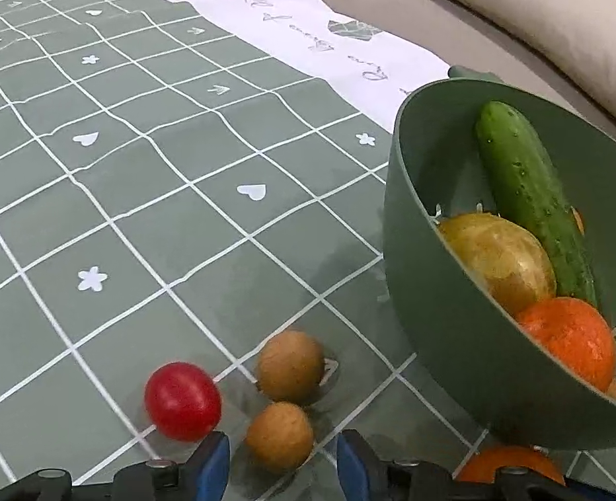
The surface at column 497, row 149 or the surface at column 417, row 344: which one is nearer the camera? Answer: the surface at column 417, row 344
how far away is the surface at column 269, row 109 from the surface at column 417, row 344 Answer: 19.3 cm
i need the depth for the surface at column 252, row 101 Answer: 31.7 cm
